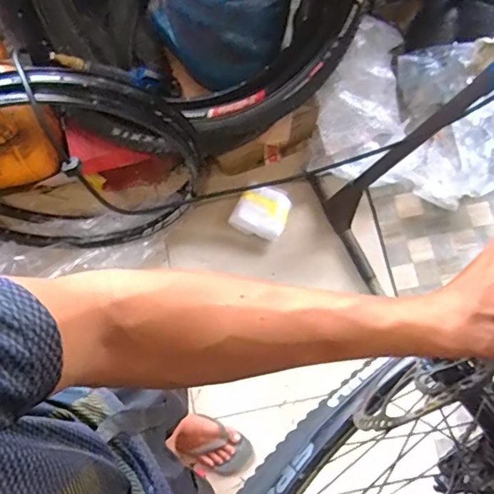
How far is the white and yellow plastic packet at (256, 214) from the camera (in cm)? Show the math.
Opposite edges: (235, 205), (286, 222)
Real span ≈ 14.8 cm
Span in pixels = √((286 − 235)² + (222 − 205)²) = 54 px
Focal length ≈ 500 px
Depth = focal length × real span / span in pixels = 500 × 14.8 / 54 = 137.0 cm
